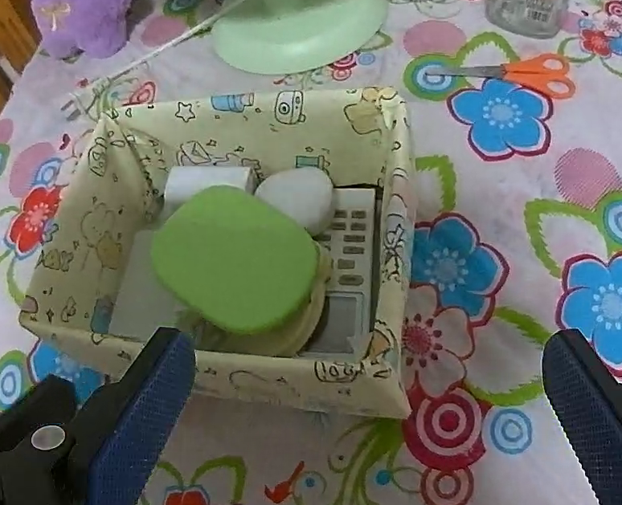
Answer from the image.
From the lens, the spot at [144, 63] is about 46.6cm away.
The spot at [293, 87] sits 40.3cm from the camera.
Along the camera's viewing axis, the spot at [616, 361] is 25.5cm out.
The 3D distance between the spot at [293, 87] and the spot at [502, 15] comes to 19.9cm.
